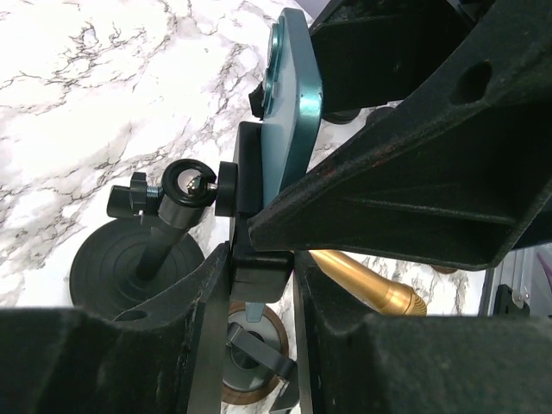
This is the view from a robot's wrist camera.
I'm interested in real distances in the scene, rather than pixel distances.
<question>Give an estimate of the distance between the spot at (1, 183) and the spot at (346, 266). Spell it out.</question>
<answer>Thirty-three centimetres.</answer>
<question>Distance of the spot at (316, 71) from the lens? Spell it out.</question>
<answer>Nine centimetres.</answer>
<question>Guess how far the spot at (346, 266) is from the lens. Spell it out.</question>
<answer>Thirty-seven centimetres.</answer>
<question>How far is the spot at (56, 266) from me, looking through this camera? Spell it out.</question>
<answer>Twenty-seven centimetres.</answer>
<question>distance camera the spot at (330, 155)
Spell it out.</question>
<answer>Ten centimetres.</answer>
<question>Does the spot at (1, 183) appear closer to the camera than the spot at (147, 116) in this picture? Answer yes or no.</question>
<answer>Yes.</answer>
<question>At what distance from the camera does the spot at (486, 198) appear? Spell it out.</question>
<answer>Nine centimetres.</answer>
